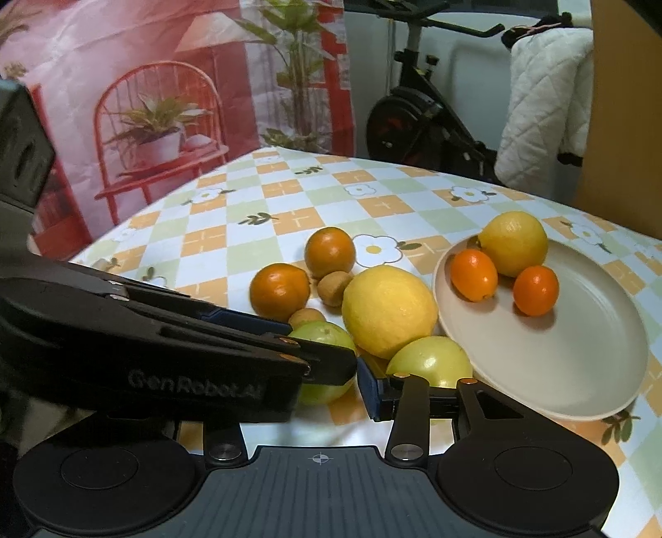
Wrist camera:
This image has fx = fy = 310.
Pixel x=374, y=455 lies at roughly 0.058 metres from the camera.
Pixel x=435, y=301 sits 0.176 metres from the camera.
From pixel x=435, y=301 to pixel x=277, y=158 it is 0.484 metres.
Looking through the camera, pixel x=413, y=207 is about 0.354 metres away.
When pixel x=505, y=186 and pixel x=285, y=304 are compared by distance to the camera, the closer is pixel x=285, y=304.
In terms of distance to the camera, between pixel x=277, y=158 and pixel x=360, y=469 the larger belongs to pixel x=277, y=158.
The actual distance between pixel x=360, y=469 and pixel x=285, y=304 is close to 0.156 metres.
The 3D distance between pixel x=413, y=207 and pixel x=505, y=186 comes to 0.534 metres.
